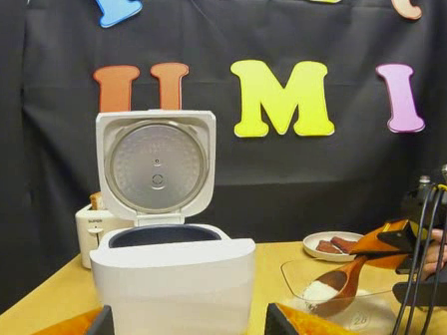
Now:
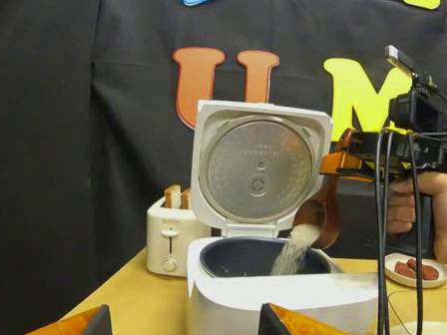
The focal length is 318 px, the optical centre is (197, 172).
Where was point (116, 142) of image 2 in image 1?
[49, 158]
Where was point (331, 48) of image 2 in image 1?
[237, 51]
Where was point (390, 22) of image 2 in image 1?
[294, 20]
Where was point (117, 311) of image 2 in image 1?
[55, 300]
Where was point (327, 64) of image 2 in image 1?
[234, 67]
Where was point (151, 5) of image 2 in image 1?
[72, 30]
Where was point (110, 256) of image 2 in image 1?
[58, 264]
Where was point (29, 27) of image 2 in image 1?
out of view
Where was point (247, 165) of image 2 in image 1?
[146, 163]
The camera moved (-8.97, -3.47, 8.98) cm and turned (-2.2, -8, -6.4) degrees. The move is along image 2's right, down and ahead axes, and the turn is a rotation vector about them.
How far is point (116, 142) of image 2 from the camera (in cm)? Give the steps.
In image 1: (49, 158)
Lens distortion: too large to triangulate
Depth by eye ~ 91.8 cm
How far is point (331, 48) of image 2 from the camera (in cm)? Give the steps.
In image 1: (237, 51)
Lens distortion: too large to triangulate
Depth by eye ~ 82.1 cm
